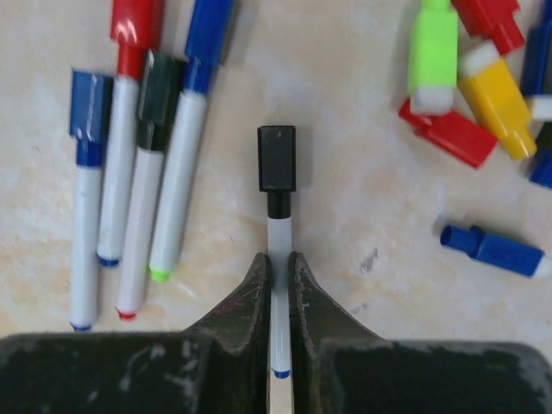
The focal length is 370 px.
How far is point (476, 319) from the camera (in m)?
0.157
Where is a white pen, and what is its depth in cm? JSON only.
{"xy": [276, 137], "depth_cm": 12.5}
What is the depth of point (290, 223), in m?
0.139
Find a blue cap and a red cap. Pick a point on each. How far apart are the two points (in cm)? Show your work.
Blue cap: pixel (210, 23), depth ≈ 11.7 cm
Red cap: pixel (136, 17), depth ≈ 11.8 cm
Difference across the image ≈ 2.4 cm
Depth difference = 11.8 − 11.7 = 0.1 cm
Distance = √(difference across the image² + depth difference²) = √(2.4² + 0.1²) = 2.4 cm
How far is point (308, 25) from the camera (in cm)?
12.8
